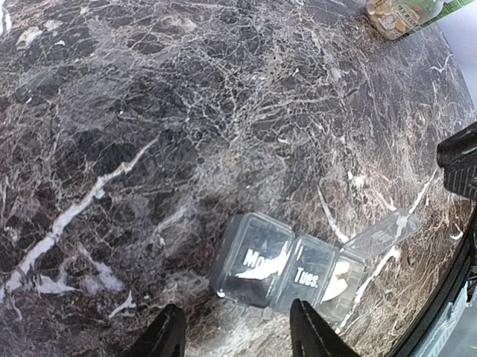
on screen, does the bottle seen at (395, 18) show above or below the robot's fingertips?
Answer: Above.
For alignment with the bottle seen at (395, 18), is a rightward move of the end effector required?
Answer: Yes
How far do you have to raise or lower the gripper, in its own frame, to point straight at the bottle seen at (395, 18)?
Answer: 15.9 centimetres up.
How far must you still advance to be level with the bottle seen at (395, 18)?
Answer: About 16.6 centimetres.
